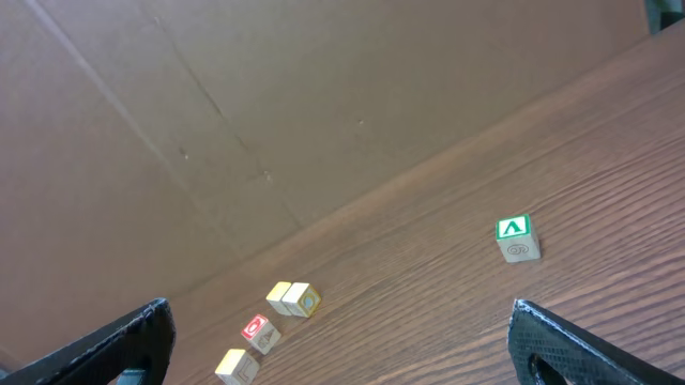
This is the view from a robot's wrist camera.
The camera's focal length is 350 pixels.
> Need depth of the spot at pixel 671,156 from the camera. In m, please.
The spot at pixel 671,156 is at a depth of 0.328 m.
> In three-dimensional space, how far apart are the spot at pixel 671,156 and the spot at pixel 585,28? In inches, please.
As the crow flies, the spot at pixel 671,156 to the spot at pixel 585,28 is 12.4 in.
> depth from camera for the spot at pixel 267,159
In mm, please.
The spot at pixel 267,159 sits 614 mm from the camera.
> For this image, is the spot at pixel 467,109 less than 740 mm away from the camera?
Yes
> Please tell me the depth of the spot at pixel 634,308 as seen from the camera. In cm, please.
The camera sees the spot at pixel 634,308 at a depth of 23.8 cm.
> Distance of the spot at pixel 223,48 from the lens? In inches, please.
The z-distance from the camera to the spot at pixel 223,48 is 21.4 in.
